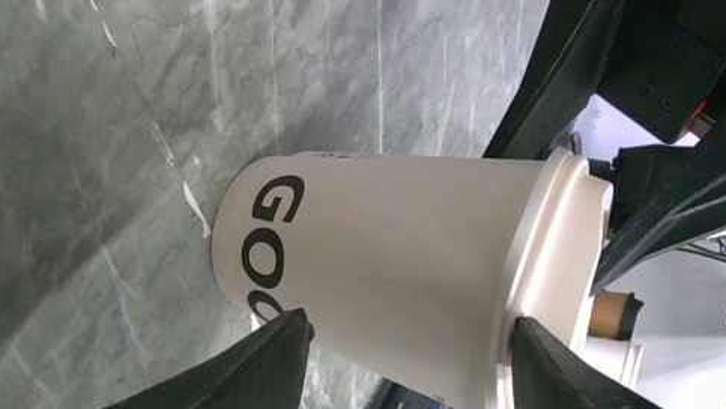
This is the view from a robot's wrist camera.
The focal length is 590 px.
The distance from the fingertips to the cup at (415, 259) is 1.9cm.
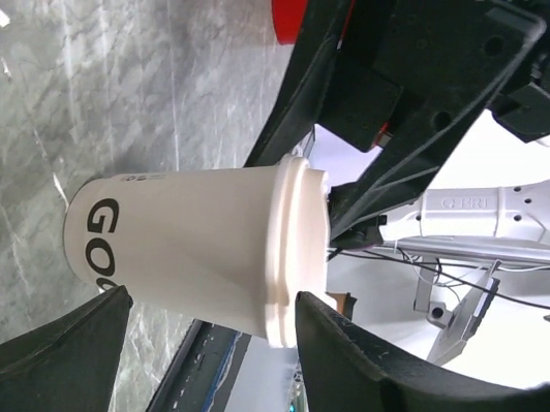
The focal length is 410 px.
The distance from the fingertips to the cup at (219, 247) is 2.4cm.
